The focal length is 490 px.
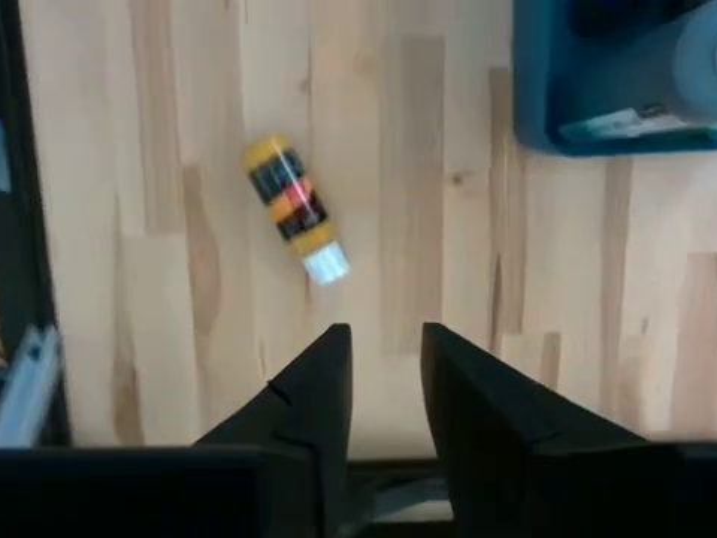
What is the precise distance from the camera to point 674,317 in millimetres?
357

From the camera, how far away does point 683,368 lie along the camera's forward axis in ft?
1.195

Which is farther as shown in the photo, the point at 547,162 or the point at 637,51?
the point at 547,162

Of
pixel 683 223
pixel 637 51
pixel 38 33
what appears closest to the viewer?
pixel 637 51

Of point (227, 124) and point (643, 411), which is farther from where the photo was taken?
point (643, 411)

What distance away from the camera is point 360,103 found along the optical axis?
1.063 feet

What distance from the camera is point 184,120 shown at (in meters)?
0.321

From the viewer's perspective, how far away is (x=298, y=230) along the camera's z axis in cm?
30.5

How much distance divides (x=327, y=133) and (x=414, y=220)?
83 millimetres

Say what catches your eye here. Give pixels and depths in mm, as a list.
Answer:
- fallen paint bottle (296, 208): 302 mm

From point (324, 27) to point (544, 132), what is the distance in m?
0.155

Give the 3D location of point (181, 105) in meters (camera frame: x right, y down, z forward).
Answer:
(-0.118, -0.109, 0.320)

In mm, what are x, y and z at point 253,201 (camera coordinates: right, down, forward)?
(-72, -47, 331)

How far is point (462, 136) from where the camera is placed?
32.9 cm

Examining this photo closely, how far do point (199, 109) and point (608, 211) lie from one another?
29.0cm

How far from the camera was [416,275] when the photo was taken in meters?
0.344

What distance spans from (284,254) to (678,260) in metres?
0.282

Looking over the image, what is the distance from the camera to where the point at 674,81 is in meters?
0.200
